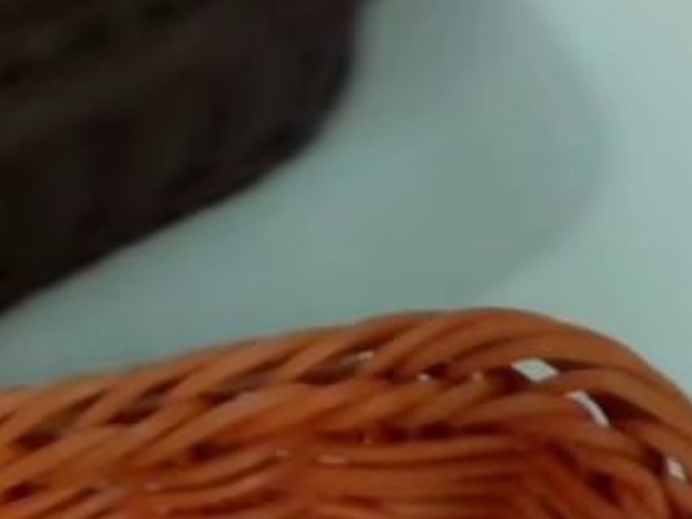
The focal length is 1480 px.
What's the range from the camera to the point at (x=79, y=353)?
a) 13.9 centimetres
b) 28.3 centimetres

b)

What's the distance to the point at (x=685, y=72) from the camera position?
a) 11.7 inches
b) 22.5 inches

a)

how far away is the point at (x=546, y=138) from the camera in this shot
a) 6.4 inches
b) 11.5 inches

b)

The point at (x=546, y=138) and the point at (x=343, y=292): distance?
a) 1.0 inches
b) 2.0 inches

b)

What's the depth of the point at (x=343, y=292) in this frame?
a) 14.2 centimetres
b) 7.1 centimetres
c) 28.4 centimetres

c)

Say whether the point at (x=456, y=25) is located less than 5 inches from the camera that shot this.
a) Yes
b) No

b)

